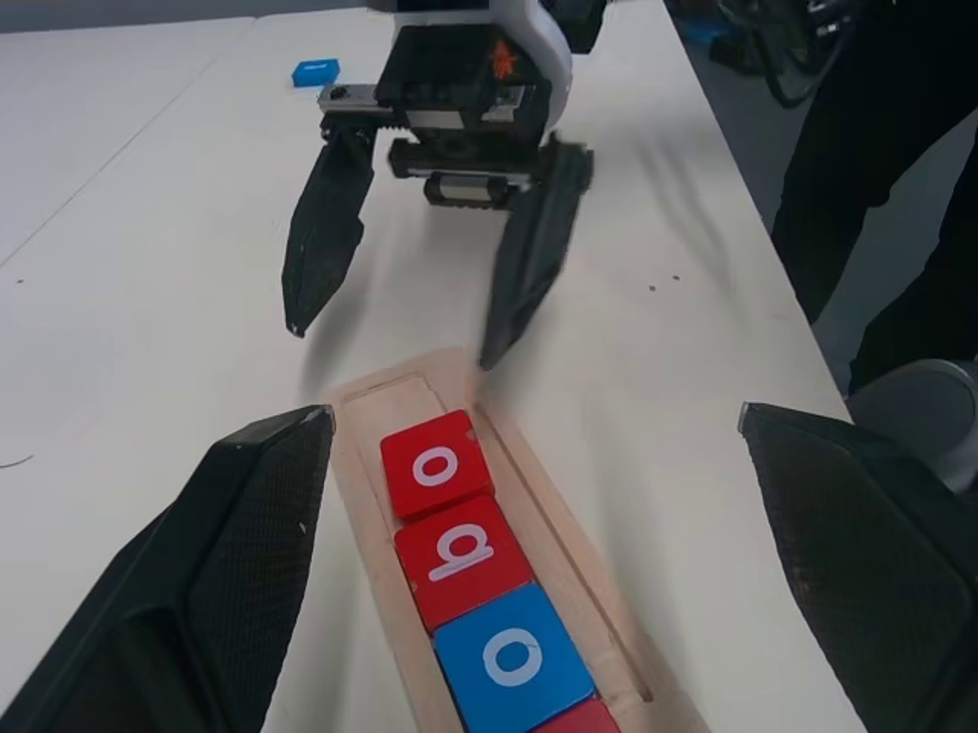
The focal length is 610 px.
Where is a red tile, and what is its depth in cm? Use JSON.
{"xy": [463, 558], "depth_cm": 17.3}
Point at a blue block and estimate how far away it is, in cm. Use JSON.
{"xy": [514, 668], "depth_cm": 14.8}
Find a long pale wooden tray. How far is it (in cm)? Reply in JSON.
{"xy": [419, 390], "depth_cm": 23.0}
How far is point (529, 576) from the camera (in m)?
0.17
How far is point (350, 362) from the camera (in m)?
0.24
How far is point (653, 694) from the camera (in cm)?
15.1
